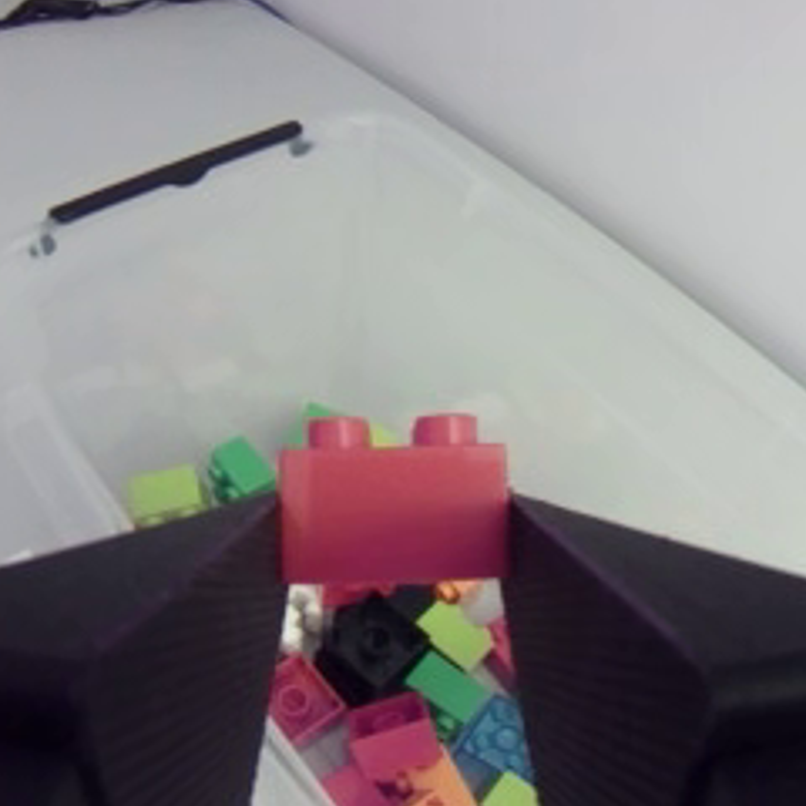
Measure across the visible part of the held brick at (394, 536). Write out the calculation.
True size ~ 2.0 cm
Edge pixels: (391, 446), (396, 587)
Size in pixels = sqrt((396 - 391)**2 + (587 - 446)**2) = 141 px
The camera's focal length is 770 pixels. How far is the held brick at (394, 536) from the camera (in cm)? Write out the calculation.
Distance = focal length * true size / size in pixels = 770 * 2.0 / 141 = 10.9 cm
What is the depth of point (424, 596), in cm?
31.3
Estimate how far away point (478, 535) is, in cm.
10.1
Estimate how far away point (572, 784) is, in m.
0.066
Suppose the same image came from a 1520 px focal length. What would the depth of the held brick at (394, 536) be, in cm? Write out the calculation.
Distance = focal length * true size / size in pixels = 1520 * 2.0 / 141 = 21.6 cm
